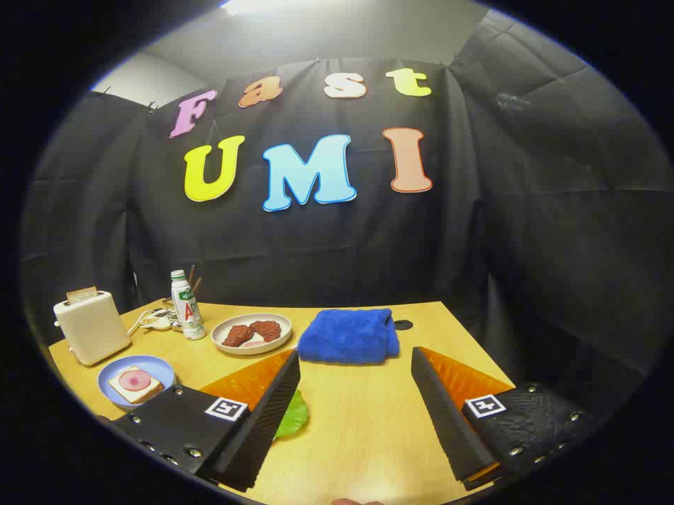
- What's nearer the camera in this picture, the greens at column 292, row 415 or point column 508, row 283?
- the greens at column 292, row 415
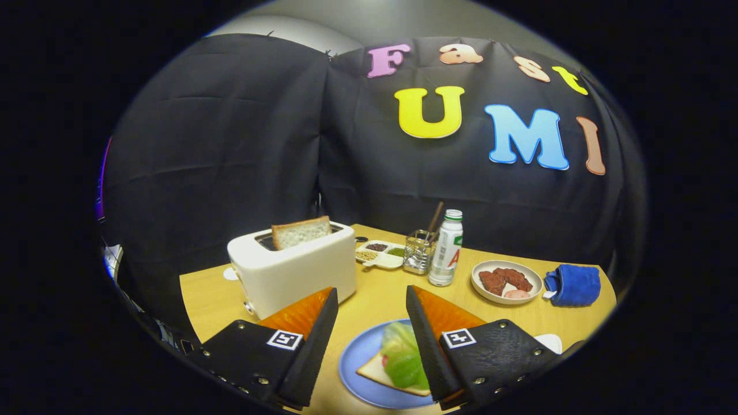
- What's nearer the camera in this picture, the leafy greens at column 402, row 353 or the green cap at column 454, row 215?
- the leafy greens
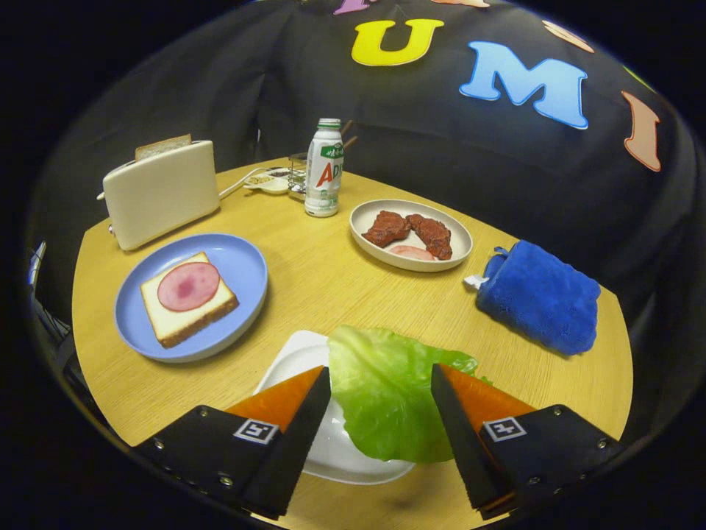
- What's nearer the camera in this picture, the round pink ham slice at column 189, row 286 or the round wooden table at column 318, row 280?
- the round pink ham slice
